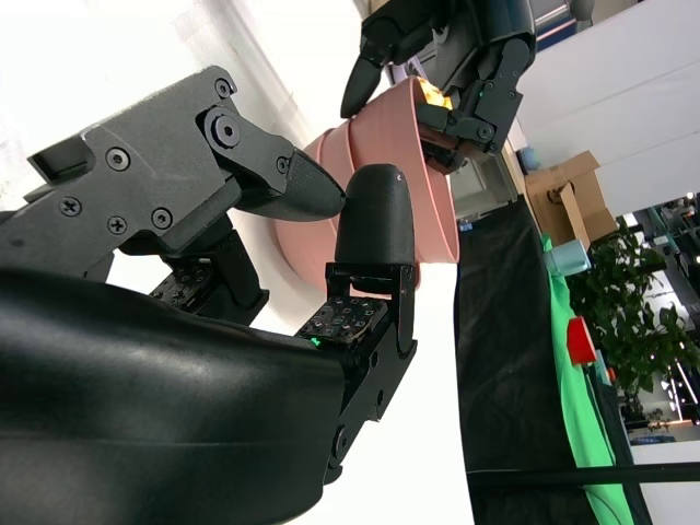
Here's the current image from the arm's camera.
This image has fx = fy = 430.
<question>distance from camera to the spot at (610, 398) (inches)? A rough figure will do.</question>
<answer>49 in from the camera.</answer>
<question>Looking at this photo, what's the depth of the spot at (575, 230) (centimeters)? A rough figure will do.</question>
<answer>Looks like 187 cm.</answer>
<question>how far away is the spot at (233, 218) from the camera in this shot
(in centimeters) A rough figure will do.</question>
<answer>Around 27 cm.</answer>
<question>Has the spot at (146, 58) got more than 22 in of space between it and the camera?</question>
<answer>No.</answer>
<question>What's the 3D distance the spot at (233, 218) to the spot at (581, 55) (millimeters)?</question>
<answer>The distance is about 2121 mm.</answer>
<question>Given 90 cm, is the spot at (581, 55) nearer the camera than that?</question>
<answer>No.</answer>
